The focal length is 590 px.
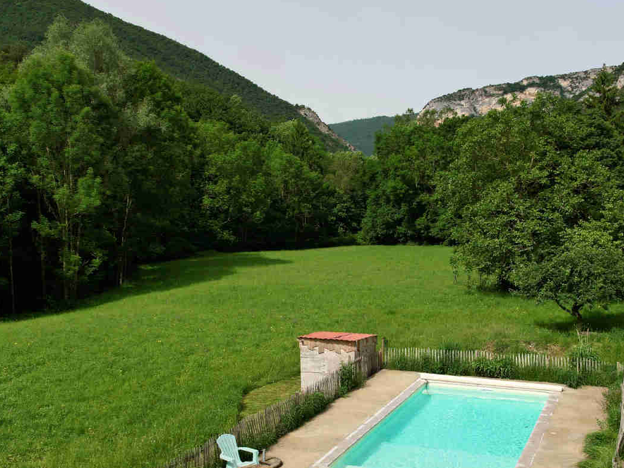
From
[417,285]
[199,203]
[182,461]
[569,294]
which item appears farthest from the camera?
[199,203]

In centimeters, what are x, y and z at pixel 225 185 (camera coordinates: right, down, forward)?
(-905, -516, 6631)

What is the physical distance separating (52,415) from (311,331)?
11.8 meters

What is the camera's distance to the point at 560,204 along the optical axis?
30.5 meters

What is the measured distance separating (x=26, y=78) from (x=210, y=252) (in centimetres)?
3235

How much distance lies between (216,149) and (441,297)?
4696cm

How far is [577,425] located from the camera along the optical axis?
13912 mm

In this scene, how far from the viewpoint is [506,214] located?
30.6 meters

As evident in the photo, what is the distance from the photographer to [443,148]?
249 ft

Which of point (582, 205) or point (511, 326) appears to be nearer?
point (511, 326)

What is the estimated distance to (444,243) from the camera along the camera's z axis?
7308 centimetres

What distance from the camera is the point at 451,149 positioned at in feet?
244

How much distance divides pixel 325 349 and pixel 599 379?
28.3ft

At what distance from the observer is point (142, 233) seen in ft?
160

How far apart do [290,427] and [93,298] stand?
26.5 m

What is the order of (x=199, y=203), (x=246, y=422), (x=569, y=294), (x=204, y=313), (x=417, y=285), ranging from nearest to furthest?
(x=246, y=422) → (x=569, y=294) → (x=204, y=313) → (x=417, y=285) → (x=199, y=203)

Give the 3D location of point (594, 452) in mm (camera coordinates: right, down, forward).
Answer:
(6078, 4713, 11907)

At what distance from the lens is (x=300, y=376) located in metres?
19.5

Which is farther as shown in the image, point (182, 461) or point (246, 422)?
point (246, 422)

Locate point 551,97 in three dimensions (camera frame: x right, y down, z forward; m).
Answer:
(24.54, -13.92, 58.79)

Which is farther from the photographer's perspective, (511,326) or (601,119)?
(601,119)

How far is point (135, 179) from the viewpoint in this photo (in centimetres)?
4454

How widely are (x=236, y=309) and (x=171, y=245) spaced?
30.7m
